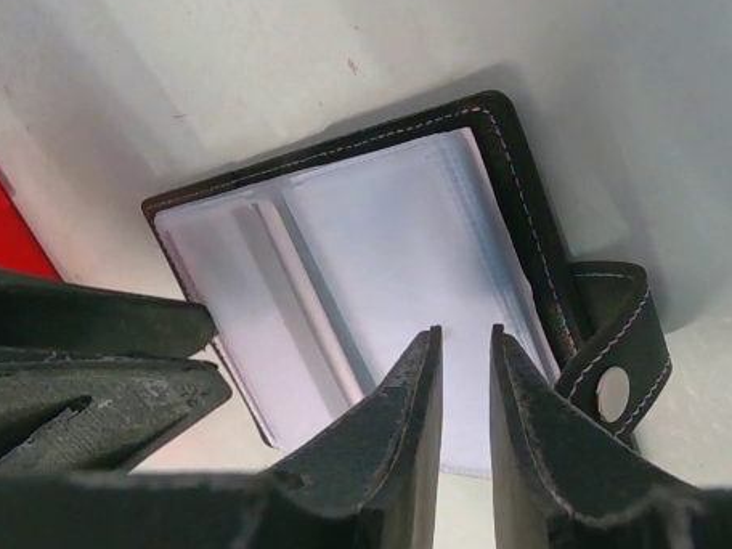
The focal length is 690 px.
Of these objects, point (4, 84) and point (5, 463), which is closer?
point (5, 463)

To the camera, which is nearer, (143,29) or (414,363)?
(414,363)

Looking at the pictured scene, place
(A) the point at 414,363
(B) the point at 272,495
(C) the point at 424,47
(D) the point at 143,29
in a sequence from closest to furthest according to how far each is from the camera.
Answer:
1. (B) the point at 272,495
2. (A) the point at 414,363
3. (C) the point at 424,47
4. (D) the point at 143,29

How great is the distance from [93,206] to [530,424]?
24.1cm

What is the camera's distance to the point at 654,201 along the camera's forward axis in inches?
5.16

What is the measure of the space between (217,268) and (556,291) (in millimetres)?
122

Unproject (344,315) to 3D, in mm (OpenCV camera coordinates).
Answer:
(-5, 12, 200)

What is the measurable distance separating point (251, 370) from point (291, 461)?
0.547 feet

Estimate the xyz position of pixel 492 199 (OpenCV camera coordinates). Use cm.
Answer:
(2.8, -1.6, 14.8)

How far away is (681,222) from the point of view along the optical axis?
129 mm

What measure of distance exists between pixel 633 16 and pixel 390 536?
102 mm

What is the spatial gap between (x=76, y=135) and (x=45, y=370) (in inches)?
4.46

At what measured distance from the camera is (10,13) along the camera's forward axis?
0.259 metres

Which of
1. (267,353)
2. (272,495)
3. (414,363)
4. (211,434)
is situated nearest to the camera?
(272,495)

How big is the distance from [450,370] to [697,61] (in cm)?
9.9

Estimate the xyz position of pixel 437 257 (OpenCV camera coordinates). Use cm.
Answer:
(1.8, -0.4, 16.7)

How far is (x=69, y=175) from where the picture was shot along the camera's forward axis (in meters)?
0.290

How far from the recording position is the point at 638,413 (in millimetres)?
131

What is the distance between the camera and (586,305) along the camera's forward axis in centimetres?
14.8

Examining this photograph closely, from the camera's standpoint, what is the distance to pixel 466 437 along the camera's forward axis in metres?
0.192

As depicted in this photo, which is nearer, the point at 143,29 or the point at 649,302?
the point at 649,302

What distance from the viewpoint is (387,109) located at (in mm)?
166

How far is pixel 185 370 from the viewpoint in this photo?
202 millimetres
